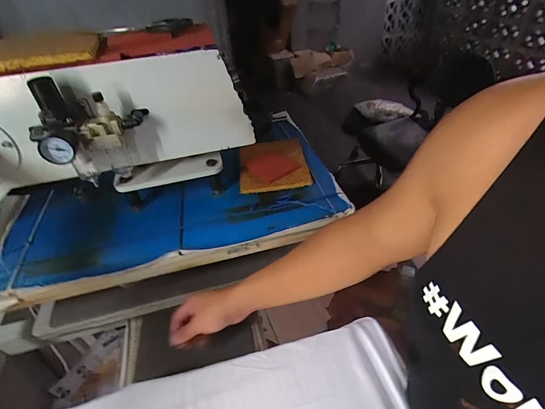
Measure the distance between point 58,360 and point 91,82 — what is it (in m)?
0.938

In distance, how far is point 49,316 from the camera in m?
0.542

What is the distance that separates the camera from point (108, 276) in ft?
1.575

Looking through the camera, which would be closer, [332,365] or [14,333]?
[332,365]

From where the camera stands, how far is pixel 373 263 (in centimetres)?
42.3

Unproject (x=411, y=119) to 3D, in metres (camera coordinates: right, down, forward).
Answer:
(0.845, -0.516, 1.851)

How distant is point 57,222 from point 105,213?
0.282 ft

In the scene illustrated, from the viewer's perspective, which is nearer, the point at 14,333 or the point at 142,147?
the point at 142,147

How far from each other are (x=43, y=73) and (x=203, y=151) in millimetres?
236

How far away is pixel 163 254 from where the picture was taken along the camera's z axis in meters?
0.487

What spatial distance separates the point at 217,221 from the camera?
0.529m

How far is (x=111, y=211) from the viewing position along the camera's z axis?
0.577 meters

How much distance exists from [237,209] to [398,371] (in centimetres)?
35.5

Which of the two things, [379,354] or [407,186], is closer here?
[407,186]

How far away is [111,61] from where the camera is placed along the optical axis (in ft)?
1.349

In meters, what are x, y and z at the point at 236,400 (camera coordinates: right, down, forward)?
(-0.050, 0.272, 0.424)

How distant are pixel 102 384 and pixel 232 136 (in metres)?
0.973

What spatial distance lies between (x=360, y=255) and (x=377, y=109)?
177.6 cm

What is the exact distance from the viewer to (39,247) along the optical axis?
21.62 inches

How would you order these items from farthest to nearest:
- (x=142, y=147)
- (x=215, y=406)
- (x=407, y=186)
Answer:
(x=142, y=147)
(x=215, y=406)
(x=407, y=186)

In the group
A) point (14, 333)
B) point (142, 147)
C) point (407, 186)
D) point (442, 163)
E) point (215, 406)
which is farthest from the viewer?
point (14, 333)

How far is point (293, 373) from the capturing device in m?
0.445

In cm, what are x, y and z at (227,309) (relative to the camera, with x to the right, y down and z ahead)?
(-6.7, 15.7, 45.5)
